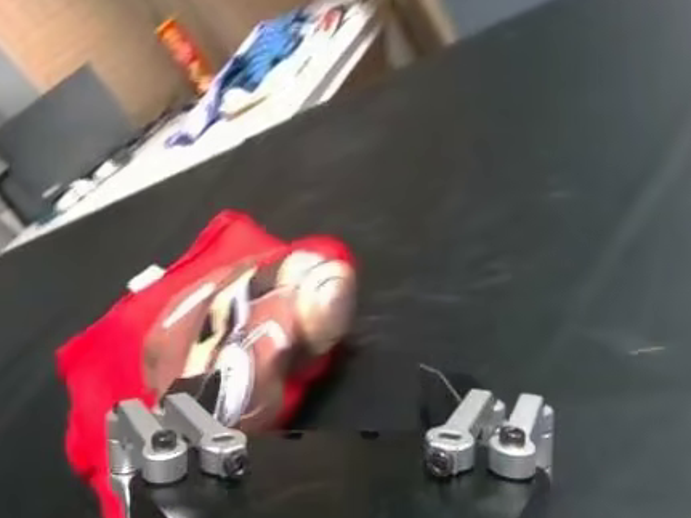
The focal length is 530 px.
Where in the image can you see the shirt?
(212,329)

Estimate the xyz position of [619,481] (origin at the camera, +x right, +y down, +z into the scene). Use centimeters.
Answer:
(8.5, 7.0, 17.3)

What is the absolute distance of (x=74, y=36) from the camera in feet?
5.344

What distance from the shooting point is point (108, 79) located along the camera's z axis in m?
1.704

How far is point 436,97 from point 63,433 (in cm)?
42.7

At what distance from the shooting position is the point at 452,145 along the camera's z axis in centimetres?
39.7

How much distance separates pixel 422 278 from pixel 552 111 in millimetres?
149

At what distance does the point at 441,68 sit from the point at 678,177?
1.013ft

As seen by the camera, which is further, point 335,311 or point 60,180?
point 60,180

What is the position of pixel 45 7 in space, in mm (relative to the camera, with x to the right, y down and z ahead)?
(-950, -798, 1566)

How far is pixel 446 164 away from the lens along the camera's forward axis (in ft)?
1.252

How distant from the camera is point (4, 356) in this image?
0.651 meters

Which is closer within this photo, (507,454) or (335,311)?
(507,454)

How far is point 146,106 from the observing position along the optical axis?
1799 millimetres

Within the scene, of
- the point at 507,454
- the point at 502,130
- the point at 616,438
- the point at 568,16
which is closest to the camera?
the point at 507,454

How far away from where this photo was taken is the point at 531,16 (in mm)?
488

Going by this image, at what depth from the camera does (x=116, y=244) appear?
2.466ft

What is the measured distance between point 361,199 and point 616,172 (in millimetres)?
185
